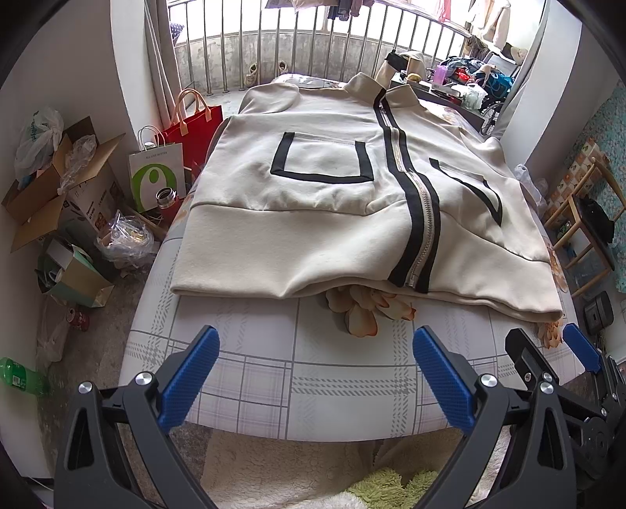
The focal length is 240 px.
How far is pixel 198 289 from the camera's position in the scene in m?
0.18

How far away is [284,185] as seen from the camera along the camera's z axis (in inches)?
9.36

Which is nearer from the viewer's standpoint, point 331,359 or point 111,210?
point 331,359

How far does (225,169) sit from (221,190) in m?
0.04

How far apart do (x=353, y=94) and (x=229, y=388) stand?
1.874 feet

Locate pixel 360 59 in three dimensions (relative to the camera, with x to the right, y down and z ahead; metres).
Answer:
(0.426, -1.834, 1.560)

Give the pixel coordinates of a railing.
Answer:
[305,51]

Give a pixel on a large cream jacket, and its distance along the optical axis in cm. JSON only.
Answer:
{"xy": [333, 219], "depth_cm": 22.3}

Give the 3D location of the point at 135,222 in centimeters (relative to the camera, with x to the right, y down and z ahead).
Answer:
(-61.3, -13.9, 65.7)

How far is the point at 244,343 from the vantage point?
17.2 centimetres

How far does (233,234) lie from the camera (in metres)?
0.21

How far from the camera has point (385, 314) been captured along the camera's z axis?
19.6 centimetres

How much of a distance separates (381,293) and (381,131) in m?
0.29

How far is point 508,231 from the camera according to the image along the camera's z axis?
266mm

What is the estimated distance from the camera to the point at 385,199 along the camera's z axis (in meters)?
0.22

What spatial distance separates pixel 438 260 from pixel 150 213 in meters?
0.96

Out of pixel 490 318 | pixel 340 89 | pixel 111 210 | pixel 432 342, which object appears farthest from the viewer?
pixel 111 210

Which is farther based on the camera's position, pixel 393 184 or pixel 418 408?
pixel 393 184

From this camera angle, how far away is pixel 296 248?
21.4 centimetres

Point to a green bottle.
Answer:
(20,376)
